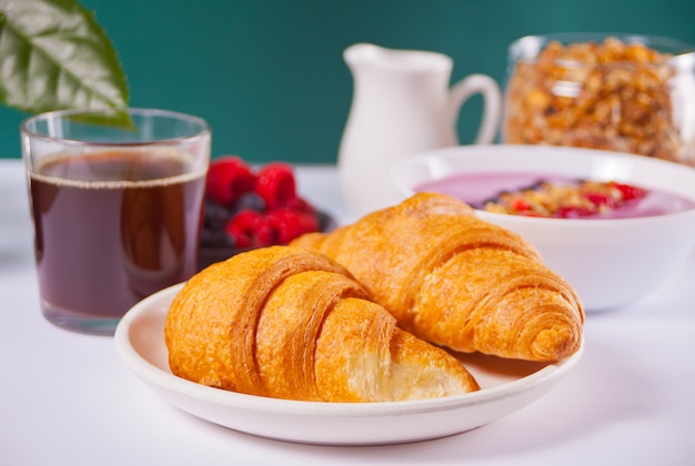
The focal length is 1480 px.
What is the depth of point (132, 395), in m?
0.601
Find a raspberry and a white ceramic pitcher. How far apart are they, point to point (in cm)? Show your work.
Raspberry: at (291, 223), depth: about 75.6 cm
White ceramic pitcher: at (402, 117), depth: about 83.2 cm
Gap across the image: about 8.5 cm
Depth gap = 83.2 - 75.6 = 7.6 cm
Total distance = sqrt(gap across the image^2 + depth gap^2) = sqrt(8.5^2 + 7.6^2) = 11.4 cm
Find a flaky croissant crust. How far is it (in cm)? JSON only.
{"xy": [300, 335], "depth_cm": 55.8}
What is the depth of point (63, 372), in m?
0.625
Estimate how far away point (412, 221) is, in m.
0.614
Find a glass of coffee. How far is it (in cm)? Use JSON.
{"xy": [112, 209], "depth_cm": 64.3}
